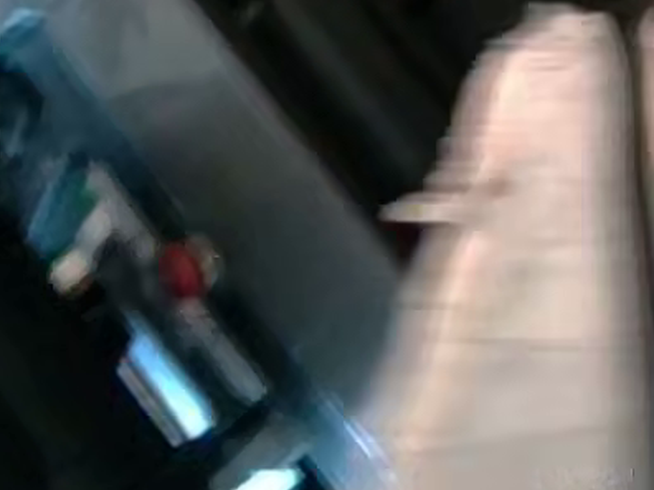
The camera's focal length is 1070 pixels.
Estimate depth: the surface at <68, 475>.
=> roughly 445 millimetres
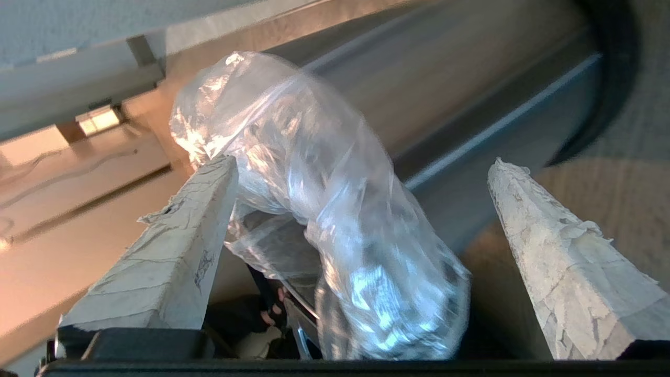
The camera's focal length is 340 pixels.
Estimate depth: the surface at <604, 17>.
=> roughly 294 millimetres
